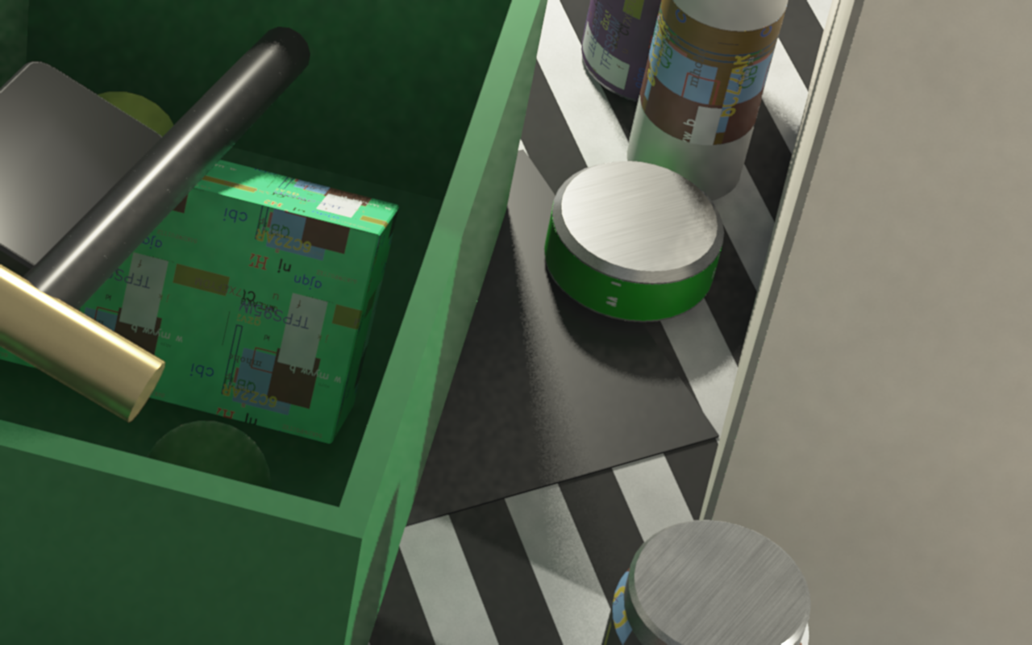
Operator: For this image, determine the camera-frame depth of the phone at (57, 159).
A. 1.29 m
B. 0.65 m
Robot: A
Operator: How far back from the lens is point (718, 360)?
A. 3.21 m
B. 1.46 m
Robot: B
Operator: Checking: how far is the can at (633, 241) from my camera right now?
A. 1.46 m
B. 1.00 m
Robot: A
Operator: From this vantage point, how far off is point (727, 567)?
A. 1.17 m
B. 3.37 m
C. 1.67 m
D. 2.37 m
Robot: A
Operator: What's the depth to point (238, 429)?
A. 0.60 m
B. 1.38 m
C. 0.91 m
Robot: B
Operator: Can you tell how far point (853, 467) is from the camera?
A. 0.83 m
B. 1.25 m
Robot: B
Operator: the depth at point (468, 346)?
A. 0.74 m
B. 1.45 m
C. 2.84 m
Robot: B
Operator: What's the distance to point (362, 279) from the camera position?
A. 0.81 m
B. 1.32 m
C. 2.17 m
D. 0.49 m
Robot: B
